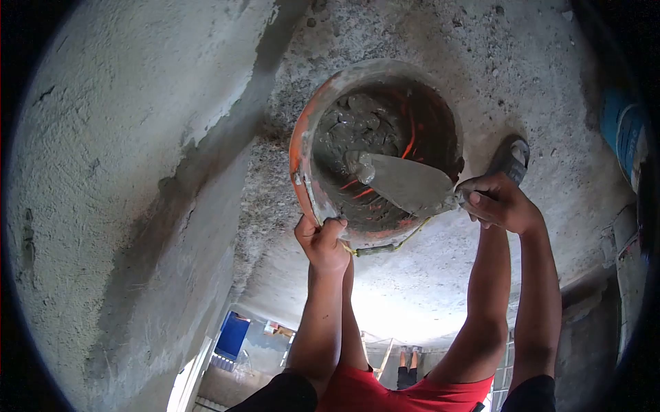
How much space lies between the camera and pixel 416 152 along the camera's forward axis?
15.76 inches

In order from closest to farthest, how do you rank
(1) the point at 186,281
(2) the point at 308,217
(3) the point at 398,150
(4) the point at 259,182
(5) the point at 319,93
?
(5) the point at 319,93
(2) the point at 308,217
(3) the point at 398,150
(1) the point at 186,281
(4) the point at 259,182

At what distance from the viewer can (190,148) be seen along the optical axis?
0.924ft

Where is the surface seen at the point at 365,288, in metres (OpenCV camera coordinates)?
(0.260, 0.570, 1.450)

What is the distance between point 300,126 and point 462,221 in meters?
0.77

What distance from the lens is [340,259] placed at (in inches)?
12.98

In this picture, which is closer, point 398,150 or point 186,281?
point 398,150

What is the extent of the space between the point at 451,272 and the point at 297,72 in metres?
1.18

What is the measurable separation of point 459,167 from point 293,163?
27.7cm

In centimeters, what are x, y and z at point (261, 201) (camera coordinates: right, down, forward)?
(-30.8, -3.6, 91.5)

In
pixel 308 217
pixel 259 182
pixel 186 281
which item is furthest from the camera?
pixel 259 182

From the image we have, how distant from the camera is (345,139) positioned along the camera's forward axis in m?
0.44

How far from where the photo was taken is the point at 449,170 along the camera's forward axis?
1.094 feet

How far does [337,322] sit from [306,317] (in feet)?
0.19

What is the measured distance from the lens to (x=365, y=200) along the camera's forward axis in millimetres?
429

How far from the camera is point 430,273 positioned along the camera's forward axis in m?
1.08

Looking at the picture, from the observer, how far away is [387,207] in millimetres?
408

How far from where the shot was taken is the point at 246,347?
3.96 meters

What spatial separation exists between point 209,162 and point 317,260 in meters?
0.30

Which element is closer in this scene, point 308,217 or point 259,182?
point 308,217

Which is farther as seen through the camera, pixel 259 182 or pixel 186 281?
pixel 259 182

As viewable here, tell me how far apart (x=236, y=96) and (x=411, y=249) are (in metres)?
0.95

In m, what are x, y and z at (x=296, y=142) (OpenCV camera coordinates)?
(-0.043, -0.085, 0.256)
